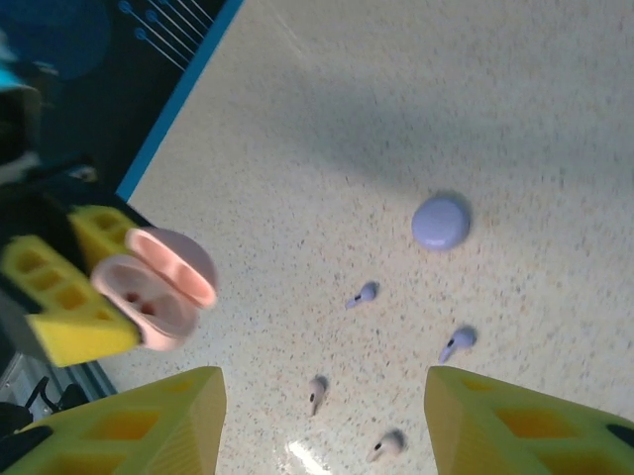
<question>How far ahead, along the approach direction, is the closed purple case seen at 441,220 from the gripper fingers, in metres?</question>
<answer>Counting only the direction the gripper points, the closed purple case seen at 441,220 is ahead of the jaw tips by 0.244 metres.</answer>
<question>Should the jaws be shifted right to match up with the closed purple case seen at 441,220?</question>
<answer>Yes</answer>
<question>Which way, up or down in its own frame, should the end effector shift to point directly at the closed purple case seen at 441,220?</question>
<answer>In the gripper's own frame, the vertical direction toward the closed purple case seen at 441,220 is down.</answer>
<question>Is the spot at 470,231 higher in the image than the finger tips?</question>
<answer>Yes.</answer>
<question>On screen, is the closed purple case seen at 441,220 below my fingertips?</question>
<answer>No.</answer>
